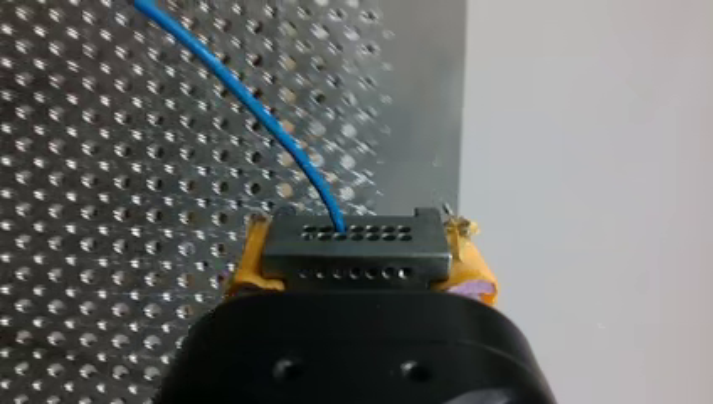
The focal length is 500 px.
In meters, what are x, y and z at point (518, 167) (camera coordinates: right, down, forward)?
(0.108, -0.027, 0.332)

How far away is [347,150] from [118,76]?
0.149m

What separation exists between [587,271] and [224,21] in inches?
11.29

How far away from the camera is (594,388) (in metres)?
0.343

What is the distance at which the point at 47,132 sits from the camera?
31.4 centimetres

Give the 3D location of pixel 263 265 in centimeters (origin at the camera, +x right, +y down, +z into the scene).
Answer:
(-2.1, 1.3, 11.3)

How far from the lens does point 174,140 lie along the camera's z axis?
0.320 m

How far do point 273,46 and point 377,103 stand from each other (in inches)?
2.98

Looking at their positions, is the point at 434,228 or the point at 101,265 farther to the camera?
the point at 101,265

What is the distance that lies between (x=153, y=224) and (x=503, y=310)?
0.233 m

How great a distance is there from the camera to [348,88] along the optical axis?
0.322 meters

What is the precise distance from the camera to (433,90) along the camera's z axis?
1.065 ft

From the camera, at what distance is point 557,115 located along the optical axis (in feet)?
1.091

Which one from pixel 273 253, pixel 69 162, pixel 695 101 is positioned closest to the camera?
pixel 273 253

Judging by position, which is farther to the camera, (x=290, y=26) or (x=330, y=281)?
(x=290, y=26)

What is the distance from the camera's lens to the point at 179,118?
1.040 feet

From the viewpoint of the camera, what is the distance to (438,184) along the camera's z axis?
327 mm

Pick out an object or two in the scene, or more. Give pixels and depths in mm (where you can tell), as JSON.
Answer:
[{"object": "blue cable", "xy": [251, 108]}, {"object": "dark connector", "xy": [352, 248], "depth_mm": 112}]
